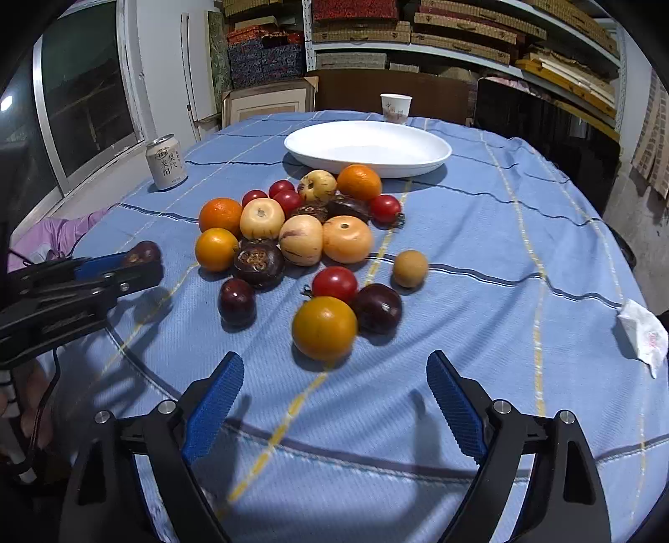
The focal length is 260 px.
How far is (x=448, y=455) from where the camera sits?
10.6 centimetres

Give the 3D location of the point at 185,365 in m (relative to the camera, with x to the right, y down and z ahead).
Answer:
(-0.103, 0.055, 0.148)

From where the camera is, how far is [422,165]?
10.68 inches

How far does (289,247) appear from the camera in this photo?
0.188 metres

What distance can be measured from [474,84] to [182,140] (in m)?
1.680

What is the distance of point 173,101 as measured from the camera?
38.40 inches

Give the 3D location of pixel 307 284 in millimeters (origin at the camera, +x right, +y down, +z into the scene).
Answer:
(-22, -1, 194)

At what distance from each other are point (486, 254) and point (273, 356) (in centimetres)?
20.4

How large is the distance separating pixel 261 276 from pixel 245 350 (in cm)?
5.6

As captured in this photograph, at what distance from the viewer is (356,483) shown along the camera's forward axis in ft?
0.328

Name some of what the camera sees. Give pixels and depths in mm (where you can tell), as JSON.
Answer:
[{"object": "yellow-orange tomato", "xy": [324, 328], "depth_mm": 136}, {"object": "white oval plate", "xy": [368, 146], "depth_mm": 398}, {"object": "mangosteen", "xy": [146, 250], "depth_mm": 152}, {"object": "red tomato", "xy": [334, 284], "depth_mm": 168}, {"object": "dark plum", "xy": [378, 307], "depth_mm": 152}, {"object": "crumpled tissue", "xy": [644, 334]}]

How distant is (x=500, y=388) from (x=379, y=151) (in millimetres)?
378

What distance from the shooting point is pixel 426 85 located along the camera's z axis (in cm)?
97.7

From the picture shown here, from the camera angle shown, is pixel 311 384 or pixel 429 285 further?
pixel 429 285

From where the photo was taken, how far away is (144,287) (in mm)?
137

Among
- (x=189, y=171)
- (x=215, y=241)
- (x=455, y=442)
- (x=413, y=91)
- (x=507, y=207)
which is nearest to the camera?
(x=455, y=442)

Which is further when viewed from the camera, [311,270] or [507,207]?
[507,207]

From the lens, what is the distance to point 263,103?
1218 mm
